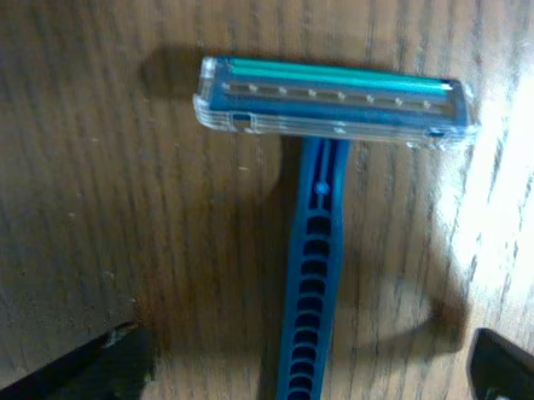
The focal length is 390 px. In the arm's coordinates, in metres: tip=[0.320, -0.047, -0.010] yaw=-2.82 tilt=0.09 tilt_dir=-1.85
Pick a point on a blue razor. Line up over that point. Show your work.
Blue razor: pixel (335, 104)
Spot straight below the gripper: (302, 359)
Offset right in the image ≈ 0.004 m
Offset up in the image ≈ 0.061 m
Image right, in the arm's axes = (cos(yaw), sin(yaw)) = (cos(-2.82), sin(-2.82)) = (-0.949, -0.316)
Image up, in the arm's axes = (-sin(yaw), cos(yaw)) = (0.316, -0.949)
Move = offset right * image right + offset up * image up = 0.004 * (-0.949, -0.316) + 0.061 * (0.316, -0.949) = (0.015, -0.059) m
Goal = tip + move = (0.320, -0.047) + (0.015, -0.059) = (0.335, -0.106) m
Length of the move = sqrt(0.015^2 + (-0.059)^2) = 0.061 m
Already lined up (within 0.02 m)? 0.061 >= 0.02, so no
